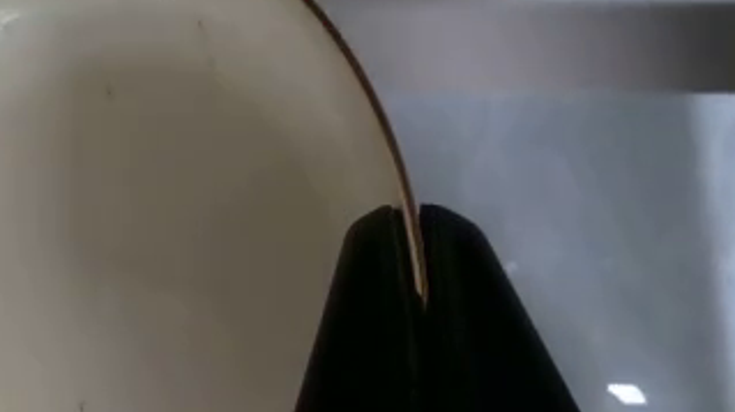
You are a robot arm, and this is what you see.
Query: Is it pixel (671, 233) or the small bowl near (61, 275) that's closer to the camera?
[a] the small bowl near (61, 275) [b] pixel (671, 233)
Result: a
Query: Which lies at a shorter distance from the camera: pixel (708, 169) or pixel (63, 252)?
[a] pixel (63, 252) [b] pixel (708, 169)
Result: a
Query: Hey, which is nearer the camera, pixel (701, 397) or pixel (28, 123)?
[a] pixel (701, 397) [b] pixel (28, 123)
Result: b
